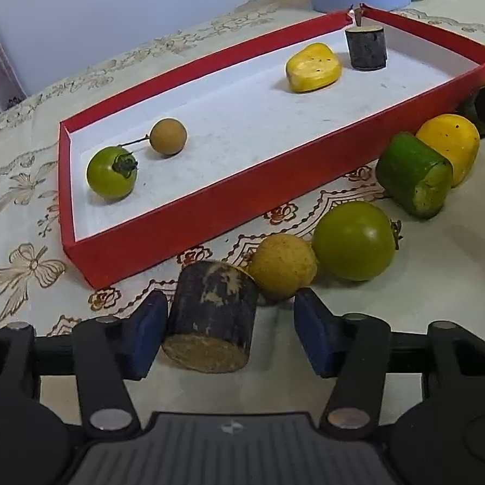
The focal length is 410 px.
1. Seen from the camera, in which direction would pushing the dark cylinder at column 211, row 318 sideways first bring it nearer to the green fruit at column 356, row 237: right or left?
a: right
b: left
a
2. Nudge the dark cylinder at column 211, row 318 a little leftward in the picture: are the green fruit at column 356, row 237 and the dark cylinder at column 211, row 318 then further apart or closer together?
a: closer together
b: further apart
b
